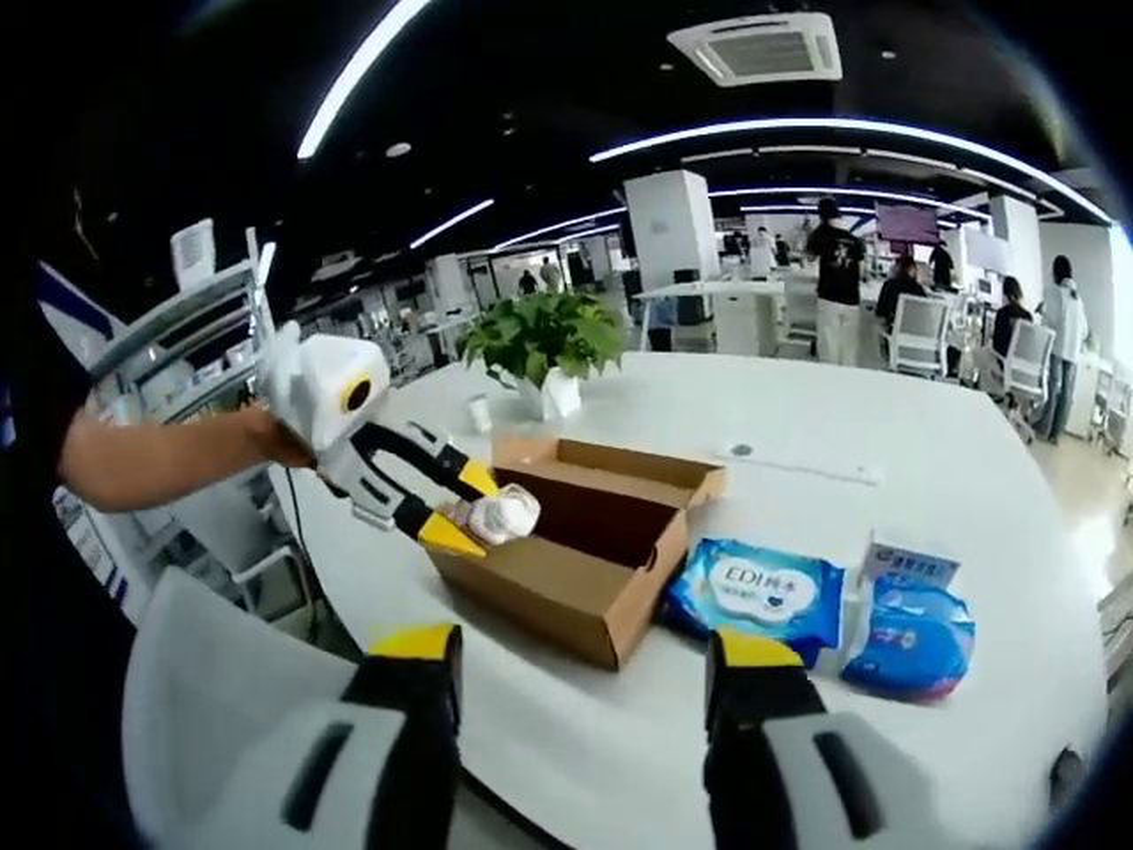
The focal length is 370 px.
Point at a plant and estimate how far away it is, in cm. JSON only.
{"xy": [528, 335], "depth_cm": 74.5}
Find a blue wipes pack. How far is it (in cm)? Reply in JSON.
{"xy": [772, 594], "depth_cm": 30.6}
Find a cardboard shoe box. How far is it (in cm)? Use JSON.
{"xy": [579, 583], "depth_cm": 41.7}
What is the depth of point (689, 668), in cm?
29.6
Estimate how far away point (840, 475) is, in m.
0.480
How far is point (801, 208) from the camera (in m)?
4.408
